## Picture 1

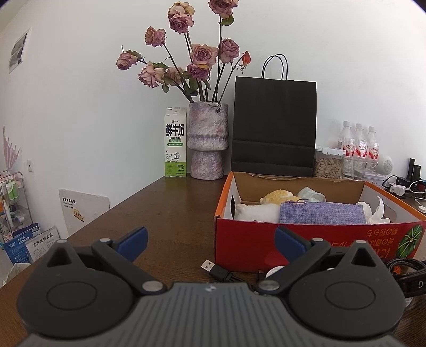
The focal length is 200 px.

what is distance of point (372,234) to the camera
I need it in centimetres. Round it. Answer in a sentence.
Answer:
From where the picture was taken, point (372,234) is about 17cm away.
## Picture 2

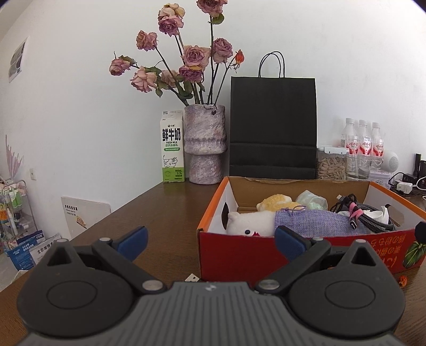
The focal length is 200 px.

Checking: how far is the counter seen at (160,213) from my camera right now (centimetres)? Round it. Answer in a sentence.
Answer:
The image puts the counter seen at (160,213) at a depth of 41cm.
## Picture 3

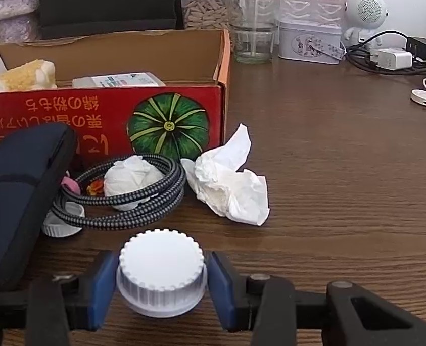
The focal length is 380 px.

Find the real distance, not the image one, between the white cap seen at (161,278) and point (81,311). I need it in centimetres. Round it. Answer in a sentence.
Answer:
distance from the white cap seen at (161,278) to point (81,311) is roughly 5cm
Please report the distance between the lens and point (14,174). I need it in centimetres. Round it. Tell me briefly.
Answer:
The distance from the camera to point (14,174) is 20cm.
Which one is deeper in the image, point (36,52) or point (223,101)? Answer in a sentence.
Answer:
As for point (223,101) and point (36,52), the farther away is point (36,52).
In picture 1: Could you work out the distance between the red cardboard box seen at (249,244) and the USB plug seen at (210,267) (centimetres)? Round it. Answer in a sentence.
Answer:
The Euclidean distance from the red cardboard box seen at (249,244) to the USB plug seen at (210,267) measures 5cm.
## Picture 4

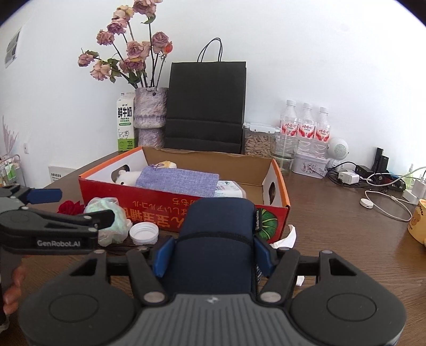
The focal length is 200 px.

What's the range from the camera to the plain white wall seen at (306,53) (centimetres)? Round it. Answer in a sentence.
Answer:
The plain white wall seen at (306,53) is at a depth of 53cm.
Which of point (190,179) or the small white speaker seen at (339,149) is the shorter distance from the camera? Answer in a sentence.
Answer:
Of point (190,179) and the small white speaker seen at (339,149), the lower depth value goes to point (190,179).
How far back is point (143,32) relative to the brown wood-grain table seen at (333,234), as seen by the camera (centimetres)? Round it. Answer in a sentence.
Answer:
The camera's distance to point (143,32) is greater than its distance to the brown wood-grain table seen at (333,234) by 30cm.
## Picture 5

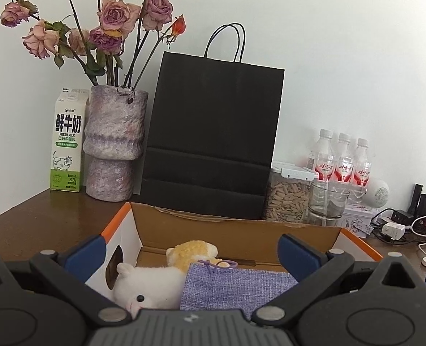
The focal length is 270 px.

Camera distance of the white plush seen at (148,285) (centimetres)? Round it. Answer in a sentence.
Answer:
The depth at the white plush seen at (148,285) is 23cm.
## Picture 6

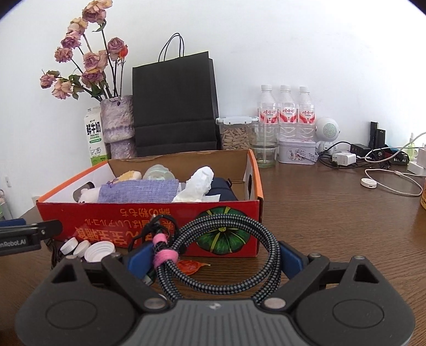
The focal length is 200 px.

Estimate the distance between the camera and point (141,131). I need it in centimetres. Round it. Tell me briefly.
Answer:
Point (141,131) lies at roughly 61cm from the camera.
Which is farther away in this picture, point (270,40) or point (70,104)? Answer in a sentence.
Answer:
Of point (270,40) and point (70,104), the one farther from the camera is point (70,104).
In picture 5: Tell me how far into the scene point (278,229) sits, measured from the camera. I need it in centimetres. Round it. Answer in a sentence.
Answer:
Relative to the camera, point (278,229) sits at a depth of 38cm.
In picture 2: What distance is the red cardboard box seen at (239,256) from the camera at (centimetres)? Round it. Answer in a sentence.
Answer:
The red cardboard box seen at (239,256) appears at a camera distance of 18cm.
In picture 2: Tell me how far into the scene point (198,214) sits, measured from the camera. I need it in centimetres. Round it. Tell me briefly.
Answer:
Point (198,214) sits 40cm from the camera.
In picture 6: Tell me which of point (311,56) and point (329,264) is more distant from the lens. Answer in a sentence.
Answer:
Of point (311,56) and point (329,264), the one sitting further away is point (311,56).
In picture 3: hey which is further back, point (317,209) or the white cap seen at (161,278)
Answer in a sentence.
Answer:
Of point (317,209) and the white cap seen at (161,278), the one farther from the camera is point (317,209).
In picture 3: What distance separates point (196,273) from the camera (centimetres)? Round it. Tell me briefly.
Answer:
The estimated depth of point (196,273) from the camera is 13cm.
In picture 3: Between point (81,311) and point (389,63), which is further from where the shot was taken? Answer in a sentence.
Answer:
Of point (389,63) and point (81,311), the one with the larger depth is point (389,63).
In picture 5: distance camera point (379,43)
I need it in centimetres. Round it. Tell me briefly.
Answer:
The distance between the lens and point (379,43) is 63cm.
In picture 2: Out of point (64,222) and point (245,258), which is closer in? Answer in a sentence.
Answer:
Of point (245,258) and point (64,222), the one nearer the lens is point (245,258).
